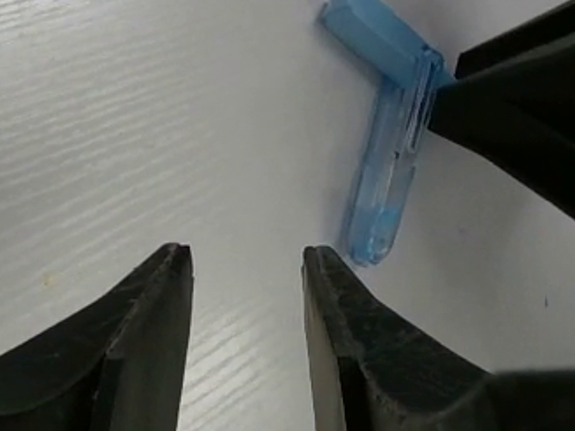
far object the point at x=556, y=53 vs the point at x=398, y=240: point at x=398, y=240
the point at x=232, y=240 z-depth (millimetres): 228
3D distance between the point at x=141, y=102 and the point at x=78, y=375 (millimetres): 144
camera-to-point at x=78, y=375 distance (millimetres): 78
